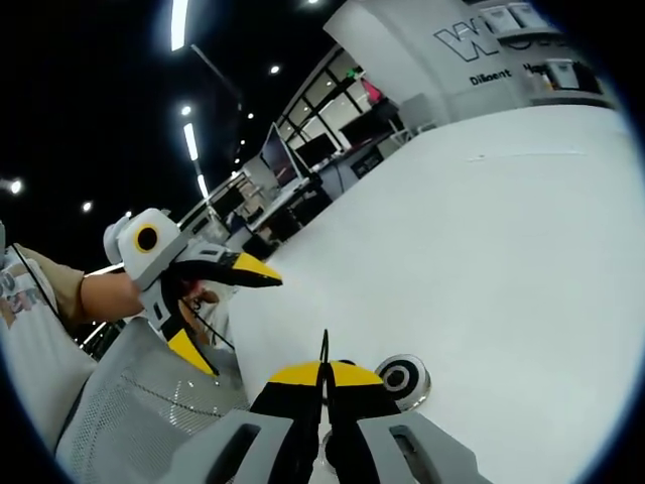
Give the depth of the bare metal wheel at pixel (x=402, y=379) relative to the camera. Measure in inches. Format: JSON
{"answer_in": 4.7}
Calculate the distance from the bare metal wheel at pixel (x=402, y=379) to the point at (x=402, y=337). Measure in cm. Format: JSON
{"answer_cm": 5.2}
